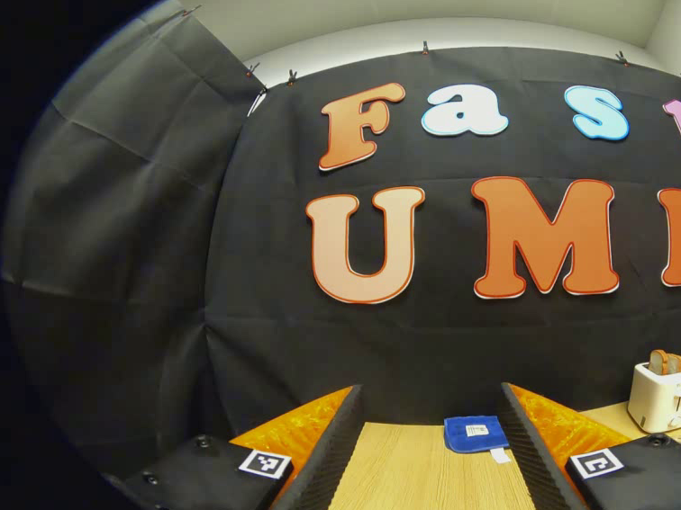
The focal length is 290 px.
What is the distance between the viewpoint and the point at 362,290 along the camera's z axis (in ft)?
2.252

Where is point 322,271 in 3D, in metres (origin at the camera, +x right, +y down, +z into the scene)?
(-0.045, 0.045, 0.729)

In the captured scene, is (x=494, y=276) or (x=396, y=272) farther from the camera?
(x=396, y=272)

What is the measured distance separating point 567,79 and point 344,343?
1.125m

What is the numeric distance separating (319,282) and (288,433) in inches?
24.75

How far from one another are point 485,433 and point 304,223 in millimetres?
745

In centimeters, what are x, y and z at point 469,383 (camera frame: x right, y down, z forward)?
(28.6, 35.0, 56.6)

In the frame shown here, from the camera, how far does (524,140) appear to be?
56.9cm

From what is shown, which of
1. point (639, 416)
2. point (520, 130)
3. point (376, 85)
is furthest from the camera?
point (376, 85)

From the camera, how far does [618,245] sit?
41.4 cm

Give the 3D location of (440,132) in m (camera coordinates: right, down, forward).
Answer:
(0.240, -0.371, 0.662)

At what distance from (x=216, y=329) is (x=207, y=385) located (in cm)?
19.0

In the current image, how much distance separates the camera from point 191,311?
28.04 inches

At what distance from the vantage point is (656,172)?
0.354 meters

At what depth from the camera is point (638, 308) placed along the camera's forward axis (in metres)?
0.363

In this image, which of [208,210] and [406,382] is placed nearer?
[406,382]

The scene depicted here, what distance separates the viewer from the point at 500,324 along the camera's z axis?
54.7 cm

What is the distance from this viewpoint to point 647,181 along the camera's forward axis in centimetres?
37.3

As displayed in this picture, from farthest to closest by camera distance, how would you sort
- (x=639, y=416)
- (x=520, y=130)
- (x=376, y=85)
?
(x=376, y=85), (x=520, y=130), (x=639, y=416)

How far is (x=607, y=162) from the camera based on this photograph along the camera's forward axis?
449mm

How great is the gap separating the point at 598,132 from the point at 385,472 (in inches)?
41.90

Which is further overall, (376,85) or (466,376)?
(376,85)

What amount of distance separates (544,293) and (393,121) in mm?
653
